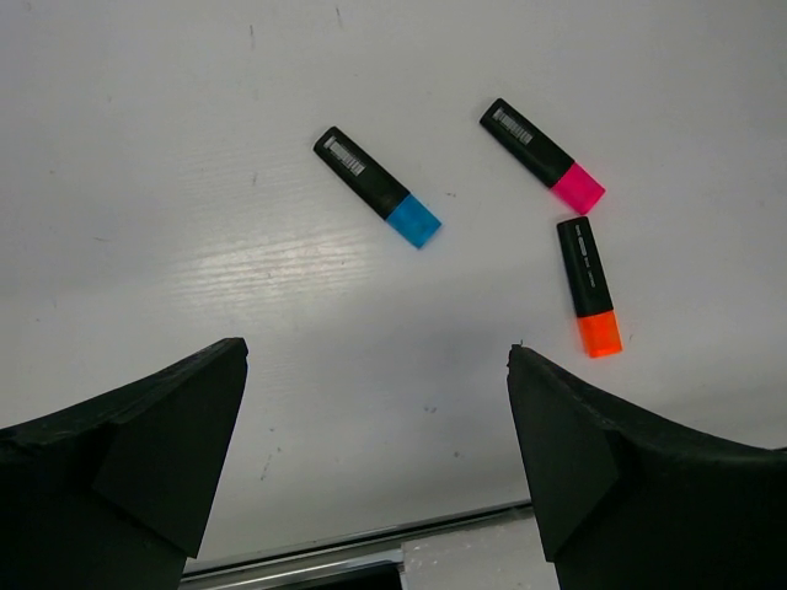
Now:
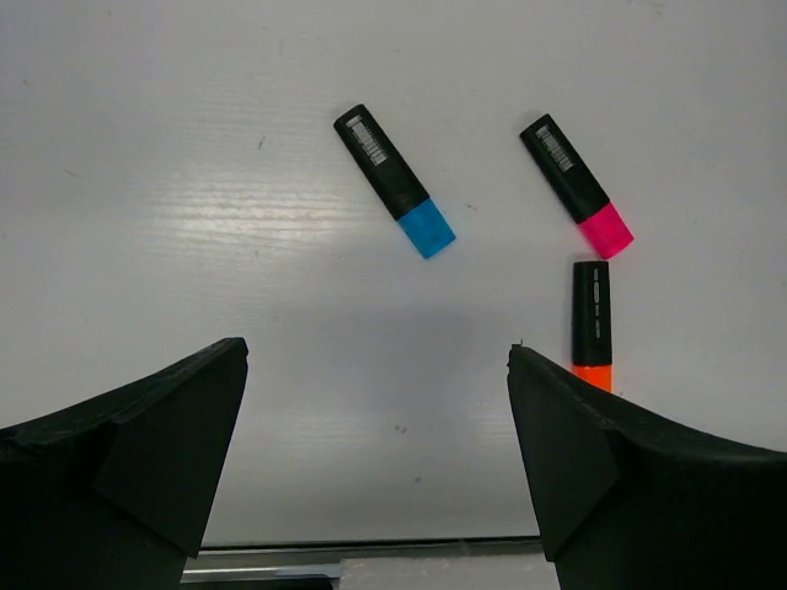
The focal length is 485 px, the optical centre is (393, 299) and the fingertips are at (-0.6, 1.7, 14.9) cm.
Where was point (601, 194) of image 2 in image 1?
[565, 157]
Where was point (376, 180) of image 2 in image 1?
[359, 188]
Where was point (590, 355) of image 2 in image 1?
[591, 305]
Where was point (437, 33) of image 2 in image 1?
[387, 52]
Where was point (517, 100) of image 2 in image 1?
[471, 92]
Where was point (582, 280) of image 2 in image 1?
[566, 238]
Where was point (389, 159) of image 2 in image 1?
[367, 167]
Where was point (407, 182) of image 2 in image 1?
[387, 184]
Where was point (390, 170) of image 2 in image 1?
[370, 177]
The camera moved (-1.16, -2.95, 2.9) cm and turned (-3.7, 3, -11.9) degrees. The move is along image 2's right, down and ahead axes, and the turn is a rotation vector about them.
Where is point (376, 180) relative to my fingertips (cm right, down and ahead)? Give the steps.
Match in image 1: (359, 188)
Lens distortion: small
Without the rotation = (359, 188) rotated by (3.7, -3, 11.9) degrees = (360, 147)
Disparity in y = 147 - 180 = -33 px
Pixels from centre = 147 - 299 = -152 px
Depth = (focal length * move down - pixels from centre * move ahead) / disparity = (485 * (-2.95) - (-152) * 2.9) / (-33) = (-1430.75 - (-440.8)) / (-33) = -989.95 / (-33) = 30.0 cm
Right of the camera = (x - centre x) * depth / focal length = (376 - 393) * 30.0 / 485 = -1.1 cm
Down from the camera = (y - centre y) * depth / focal length = (180 - 299) * 30.0 / 485 = -7.4 cm
Offset = (right, down, depth) - fingertips = (-1.1, -7.4, 30.0) - (-0.6, 1.7, 14.9) = (-0.5, -9.1, 15.1) cm
If I closed now, would that point be between the fingertips? no
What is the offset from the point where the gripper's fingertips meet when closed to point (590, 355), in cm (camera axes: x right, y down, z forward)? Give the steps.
Match in image 1: (591, 305)
Lens distortion: small
Without the rotation = (591, 305) rotated by (3.7, -3, 11.9) degrees = (560, 311)
Disparity in y = 311 - 355 = -44 px
Pixels from centre = 311 - 299 = 12 px
Depth = (focal length * move down - pixels from centre * move ahead) / disparity = (485 * (-2.95) - 12 * 2.9) / (-44) = (-1430.75 - 34.8) / (-44) = -1465.55 / (-44) = 33.3 cm
Right of the camera = (x - centre x) * depth / focal length = (590 - 393) * 33.3 / 485 = 13.5 cm
Down from the camera = (y - centre y) * depth / focal length = (355 - 299) * 33.3 / 485 = 3.8 cm
Offset = (right, down, depth) - fingertips = (13.5, 3.8, 33.3) - (-0.6, 1.7, 14.9) = (14.1, 2.1, 18.4) cm
If I closed now, would that point be between the fingertips? no
